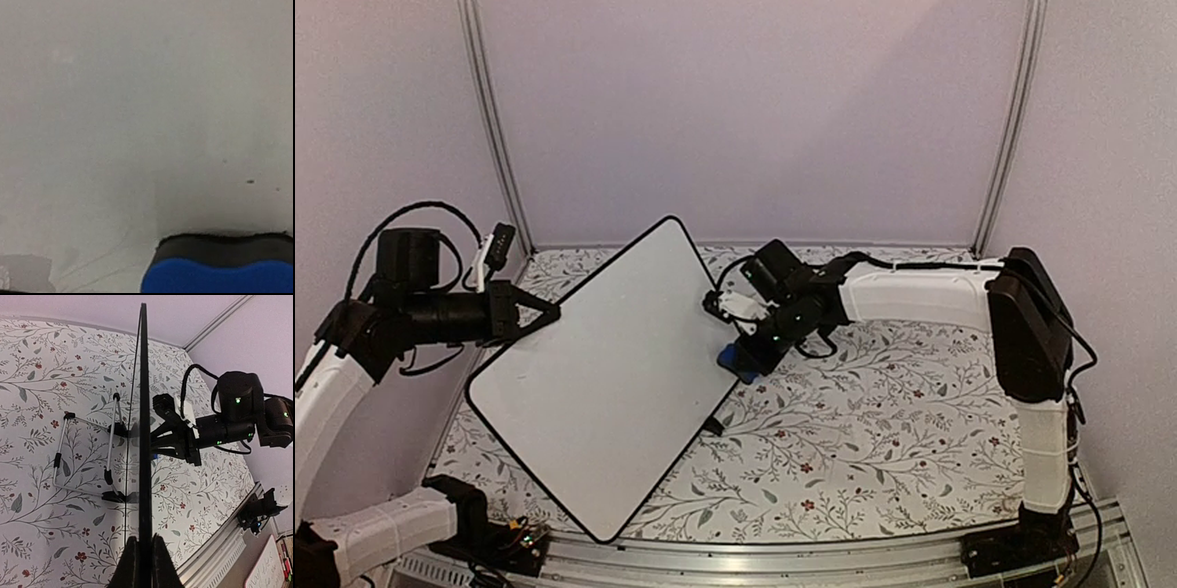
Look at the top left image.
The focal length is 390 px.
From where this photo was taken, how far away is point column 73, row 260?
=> 12 cm
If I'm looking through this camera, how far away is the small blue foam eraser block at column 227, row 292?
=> 8 cm
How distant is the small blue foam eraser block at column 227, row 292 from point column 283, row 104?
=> 4 cm
